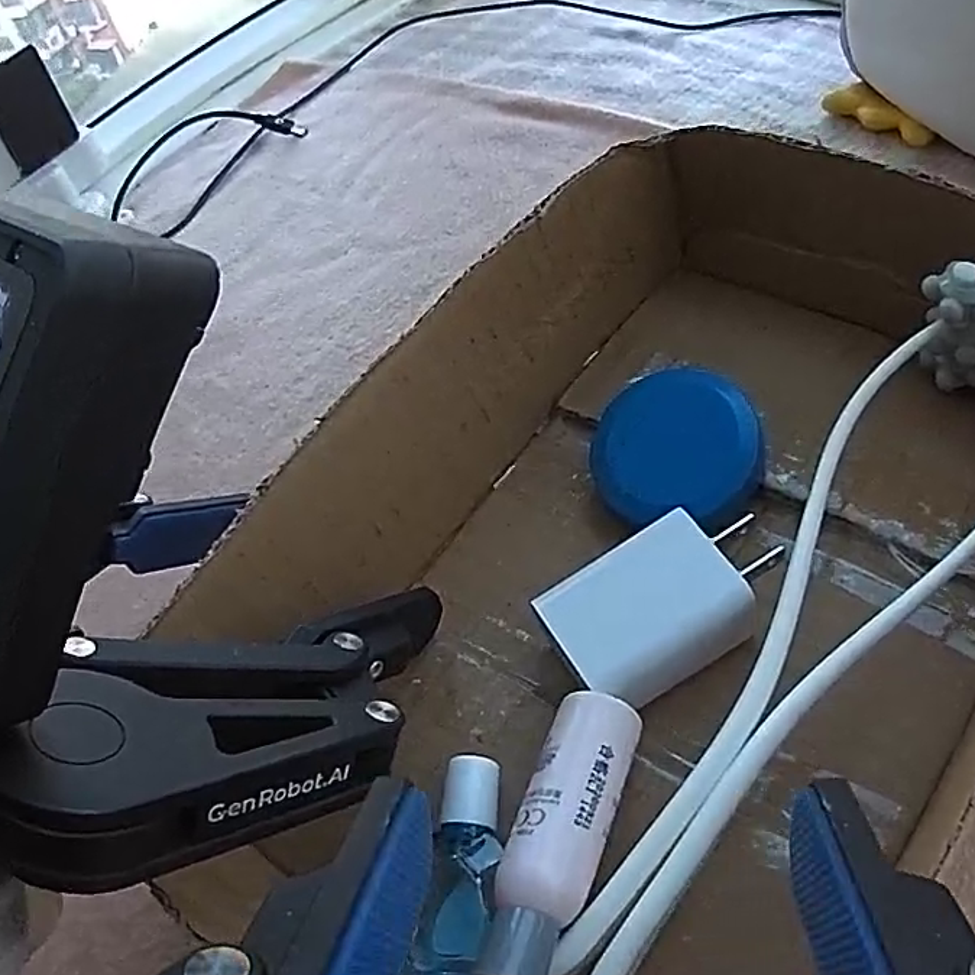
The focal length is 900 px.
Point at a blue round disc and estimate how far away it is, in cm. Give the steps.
Position in the image: (679, 436)
Endpoints: (590, 449), (764, 449)
Span in pixels = 764 - 590 = 174 px
Real span ≈ 4.9 cm
Depth = focal length · real span / span in pixels = 900 · 4.9 / 174 = 25.3 cm
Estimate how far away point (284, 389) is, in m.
0.317
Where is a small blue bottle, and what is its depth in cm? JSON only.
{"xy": [454, 919], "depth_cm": 18.4}
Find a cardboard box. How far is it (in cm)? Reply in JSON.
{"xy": [760, 259], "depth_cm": 29.1}
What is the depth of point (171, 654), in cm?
16.2
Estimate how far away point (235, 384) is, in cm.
32.4
